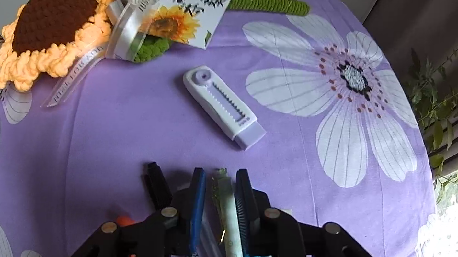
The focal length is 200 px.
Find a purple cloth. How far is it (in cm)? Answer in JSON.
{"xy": [63, 169], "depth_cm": 12.1}
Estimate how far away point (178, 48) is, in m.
0.18
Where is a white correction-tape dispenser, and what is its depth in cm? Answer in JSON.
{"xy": [223, 105], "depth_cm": 14.1}
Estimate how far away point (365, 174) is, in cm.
14.1
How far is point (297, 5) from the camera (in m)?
0.21
